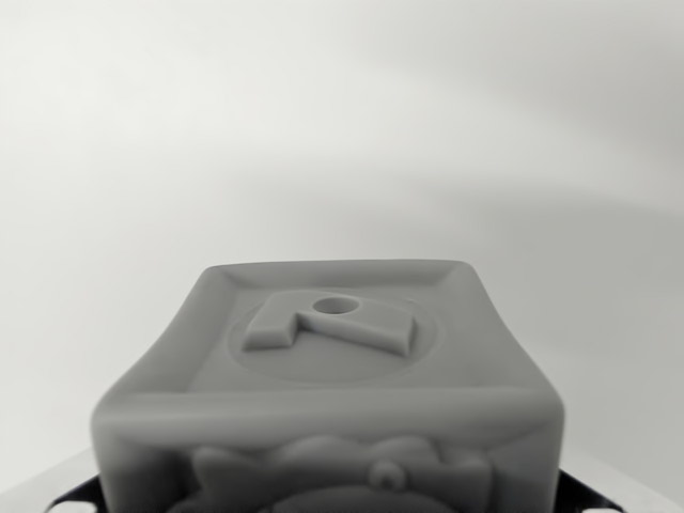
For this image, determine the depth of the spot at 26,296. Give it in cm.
22.6 centimetres from the camera.
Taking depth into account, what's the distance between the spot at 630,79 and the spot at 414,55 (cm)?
Approximately 8.0 centimetres.
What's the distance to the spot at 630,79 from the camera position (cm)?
The depth is 20.2 centimetres.
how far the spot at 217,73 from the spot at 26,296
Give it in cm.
My estimate is 12.2 centimetres.
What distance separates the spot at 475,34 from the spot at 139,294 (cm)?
My estimate is 16.6 centimetres.
